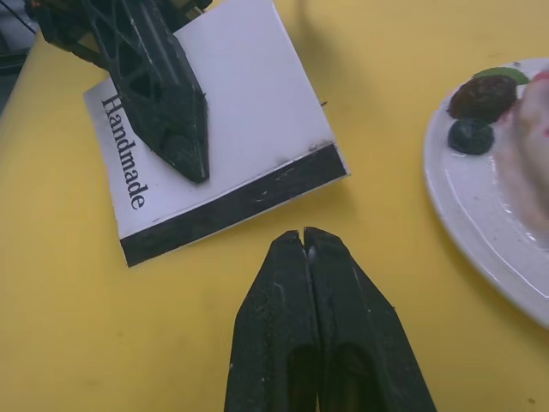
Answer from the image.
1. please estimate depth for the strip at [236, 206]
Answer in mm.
Approx. 114 mm
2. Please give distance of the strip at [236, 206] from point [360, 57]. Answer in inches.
Approx. 4.4 in
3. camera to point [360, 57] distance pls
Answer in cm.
Approx. 17.1 cm
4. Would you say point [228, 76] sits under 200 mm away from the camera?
Yes
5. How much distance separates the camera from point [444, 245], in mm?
Approx. 111 mm
